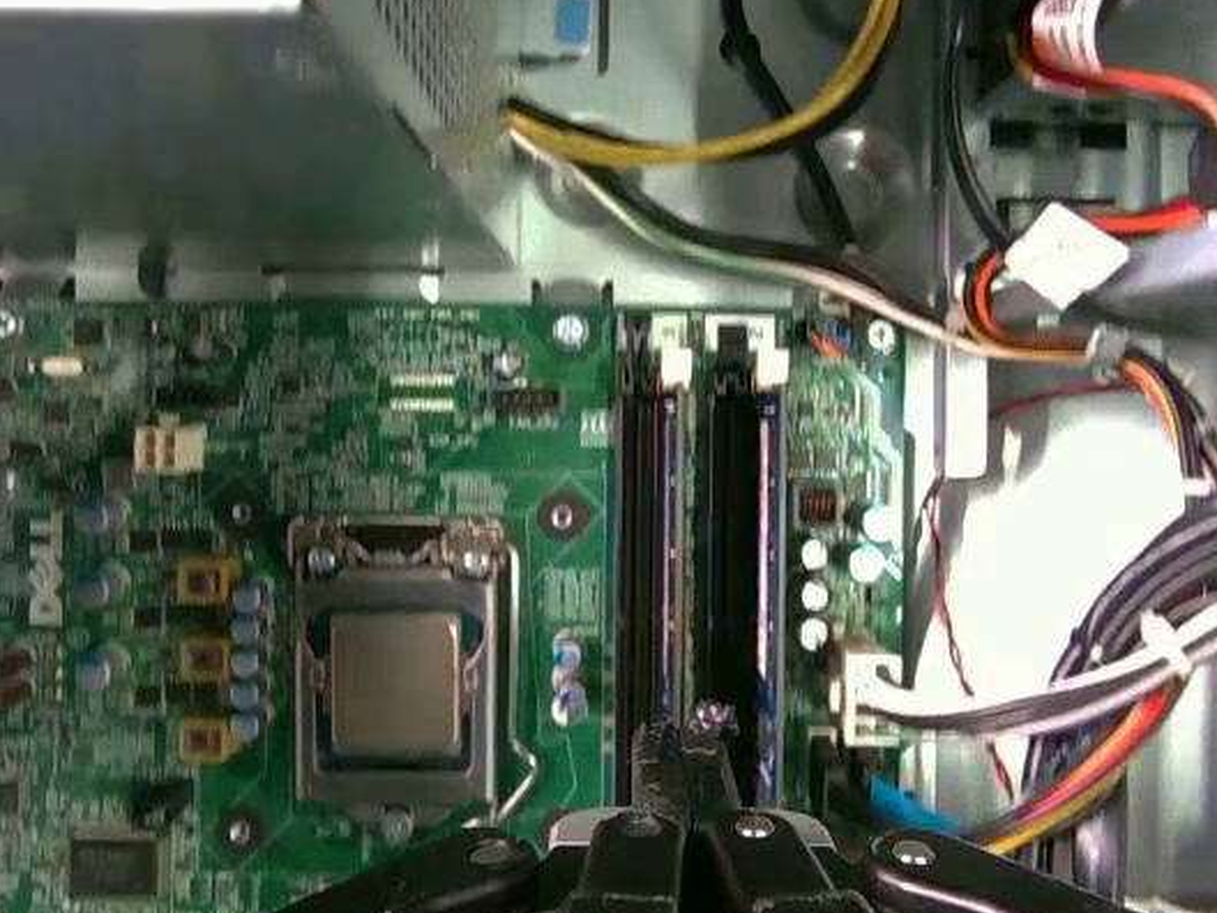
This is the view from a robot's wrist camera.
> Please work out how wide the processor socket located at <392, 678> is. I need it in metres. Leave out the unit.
0.030
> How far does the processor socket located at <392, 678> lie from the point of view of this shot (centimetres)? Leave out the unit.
20.8
